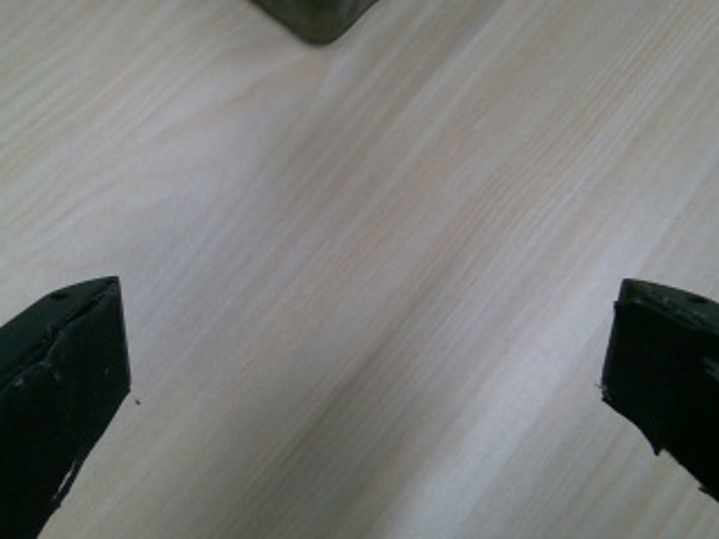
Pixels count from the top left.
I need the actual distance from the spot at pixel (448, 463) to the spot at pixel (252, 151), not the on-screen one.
About 0.118 m
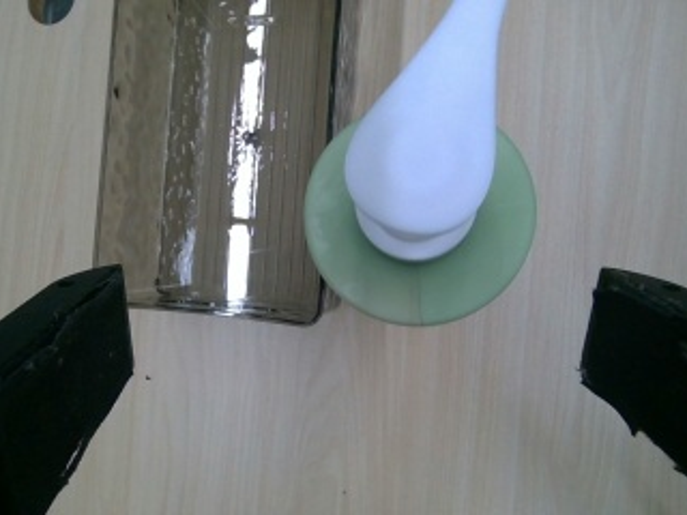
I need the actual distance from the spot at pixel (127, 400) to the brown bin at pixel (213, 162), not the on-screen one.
About 0.211 m
